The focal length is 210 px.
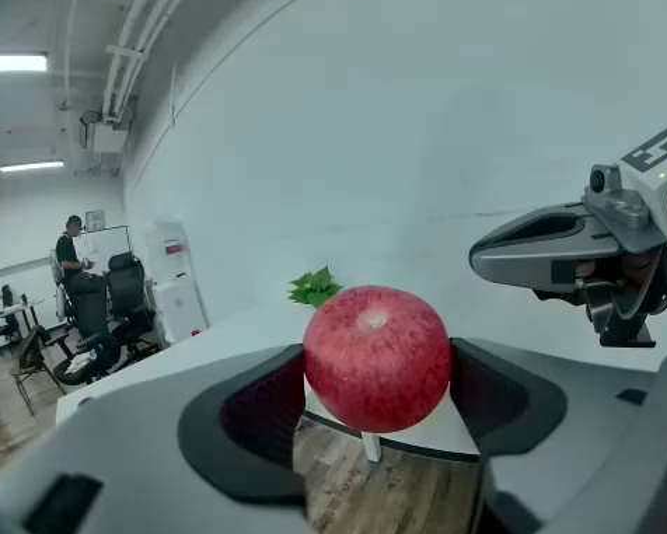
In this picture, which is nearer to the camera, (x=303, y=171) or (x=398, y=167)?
(x=398, y=167)

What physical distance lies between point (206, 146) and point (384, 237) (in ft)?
4.044

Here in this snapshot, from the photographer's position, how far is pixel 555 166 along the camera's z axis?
29.4 centimetres

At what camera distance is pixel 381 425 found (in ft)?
0.335

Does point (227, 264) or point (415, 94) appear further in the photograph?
point (227, 264)

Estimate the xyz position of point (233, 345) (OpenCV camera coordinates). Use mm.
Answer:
(-387, 303, 785)

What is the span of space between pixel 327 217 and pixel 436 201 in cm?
35.8

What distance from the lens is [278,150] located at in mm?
766

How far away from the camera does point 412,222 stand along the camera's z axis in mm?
543

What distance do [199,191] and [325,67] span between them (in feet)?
3.605

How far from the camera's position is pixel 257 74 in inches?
29.47

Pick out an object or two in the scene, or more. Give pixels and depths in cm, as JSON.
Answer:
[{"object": "apple", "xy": [379, 359], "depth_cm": 9.4}]

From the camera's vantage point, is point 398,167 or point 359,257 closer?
point 398,167

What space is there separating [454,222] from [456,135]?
0.231m

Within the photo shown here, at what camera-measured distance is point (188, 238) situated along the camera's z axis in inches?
58.90

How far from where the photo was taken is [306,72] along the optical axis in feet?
1.983

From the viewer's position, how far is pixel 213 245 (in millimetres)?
1252

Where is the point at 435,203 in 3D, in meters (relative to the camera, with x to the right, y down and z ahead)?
(0.266, -0.165, 0.497)
